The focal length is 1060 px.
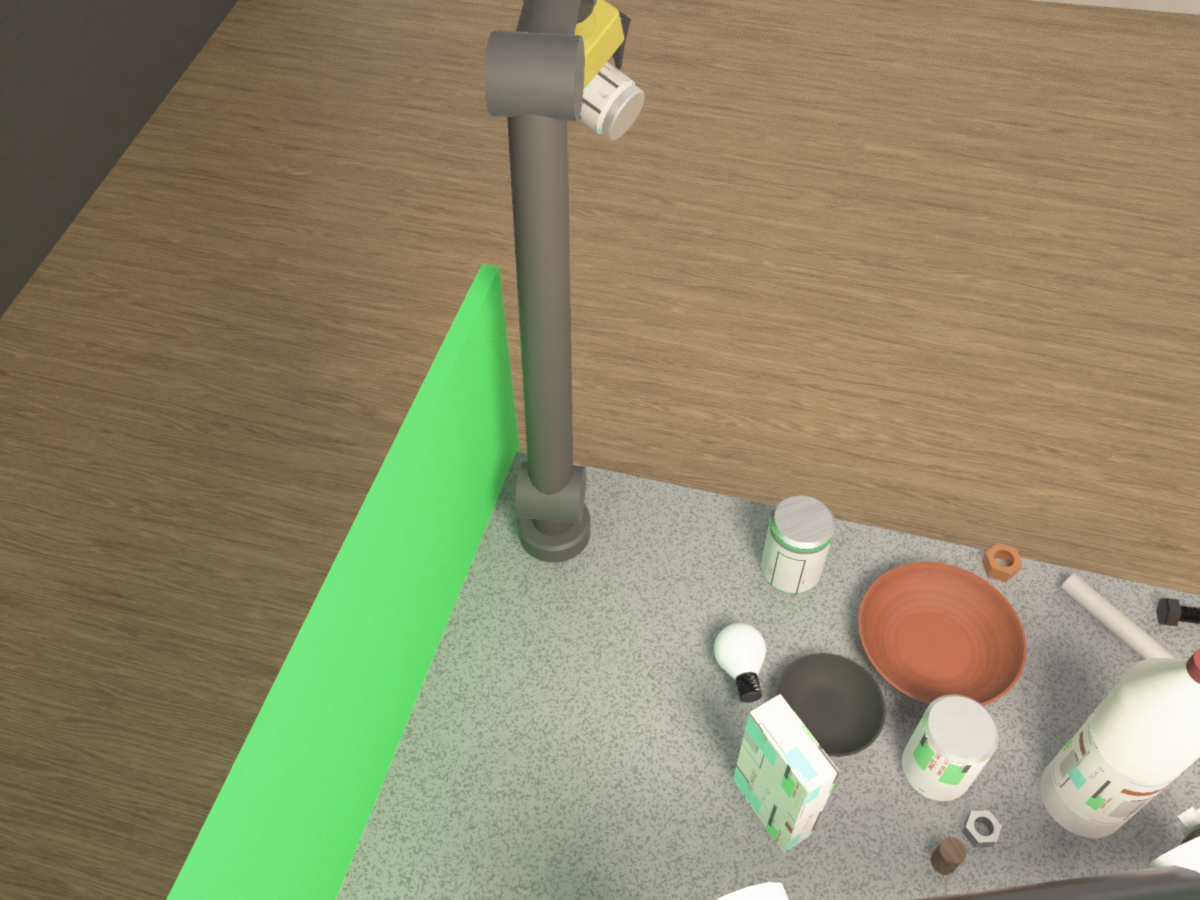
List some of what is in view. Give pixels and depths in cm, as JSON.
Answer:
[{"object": "bowl", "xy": [834, 702], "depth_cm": 119.3}]

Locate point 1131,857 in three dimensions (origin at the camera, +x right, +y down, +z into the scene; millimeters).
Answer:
(545, 418, 1090)

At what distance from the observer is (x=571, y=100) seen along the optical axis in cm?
88.1

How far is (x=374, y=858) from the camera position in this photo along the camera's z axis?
3.597 ft

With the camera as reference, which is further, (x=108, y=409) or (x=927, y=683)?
(x=108, y=409)

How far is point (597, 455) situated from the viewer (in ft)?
8.316

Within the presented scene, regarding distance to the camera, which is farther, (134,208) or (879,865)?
(134,208)

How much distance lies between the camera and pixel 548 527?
1283mm

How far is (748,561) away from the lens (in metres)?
1.313

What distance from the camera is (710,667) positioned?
4.019 ft

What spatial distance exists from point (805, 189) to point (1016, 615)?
2150 mm

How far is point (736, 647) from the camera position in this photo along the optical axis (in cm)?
118.0

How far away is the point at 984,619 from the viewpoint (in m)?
1.243

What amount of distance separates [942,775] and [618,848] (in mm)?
339

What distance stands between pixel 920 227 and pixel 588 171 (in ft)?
3.232

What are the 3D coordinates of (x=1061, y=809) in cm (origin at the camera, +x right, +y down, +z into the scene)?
(47.6, 37.1, 109.5)

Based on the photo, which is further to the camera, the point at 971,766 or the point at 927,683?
the point at 927,683

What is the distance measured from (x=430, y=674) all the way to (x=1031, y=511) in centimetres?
168.7
